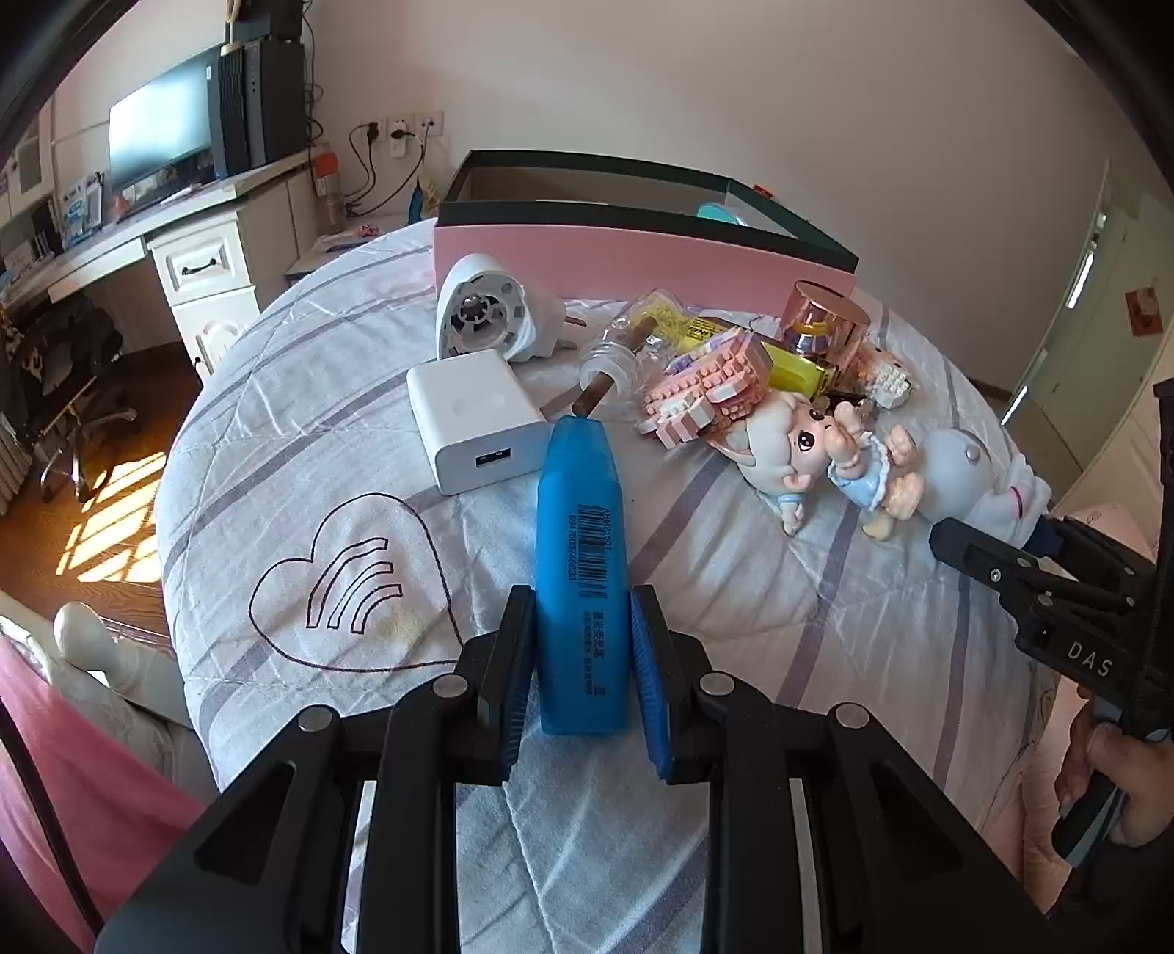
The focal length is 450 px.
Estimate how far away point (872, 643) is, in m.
0.12
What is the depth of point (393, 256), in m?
0.27
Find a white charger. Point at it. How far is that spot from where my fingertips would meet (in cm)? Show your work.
Where the fingertips would meet: pixel (576, 601), depth ≈ 13.1 cm
White charger: pixel (483, 432), depth ≈ 13.6 cm
Ahead = object depth - fingertip depth = 13.6 - 13.1 = 0.5 cm
Right of the fingertips ≈ -2.9 cm
Down from the fingertips ≈ -5.0 cm
Total distance = √(ahead² + right² + down²) = √(0.5² + (-2.9)² + (-5.0)²) = 5.8 cm
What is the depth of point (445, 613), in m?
0.11
